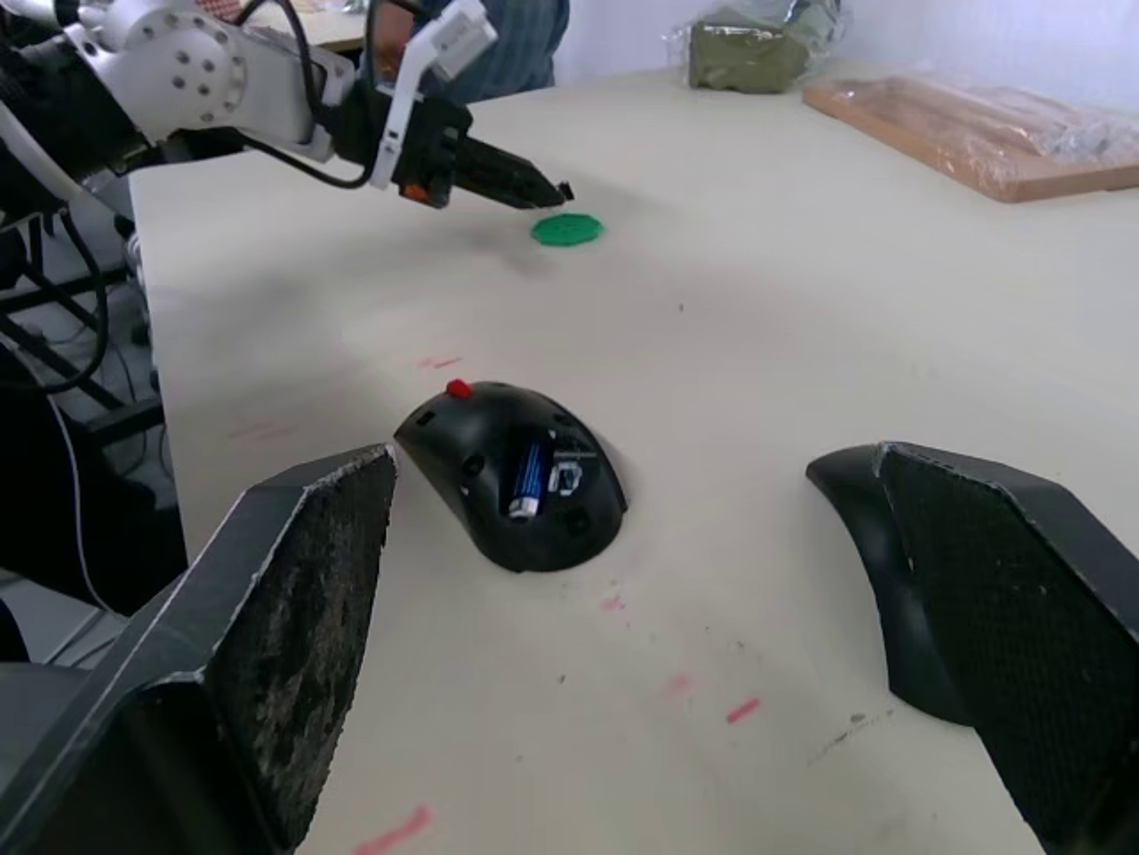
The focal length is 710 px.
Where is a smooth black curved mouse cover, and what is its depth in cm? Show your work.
Pixel: (516, 464)
Endpoints: (459, 518), (583, 424)
Apparent size = sqrt((583 - 459)^2 + (518 - 424)^2) = 156 px
Real size ≈ 5.8 cm
Distance from the camera = focal length * real size / apparent size = 710 * 5.8 / 156 = 26.4 cm
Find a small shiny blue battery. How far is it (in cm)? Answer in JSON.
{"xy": [524, 506], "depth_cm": 24.5}
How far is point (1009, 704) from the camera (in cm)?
7.3
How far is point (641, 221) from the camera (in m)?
0.492
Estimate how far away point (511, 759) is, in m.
0.192
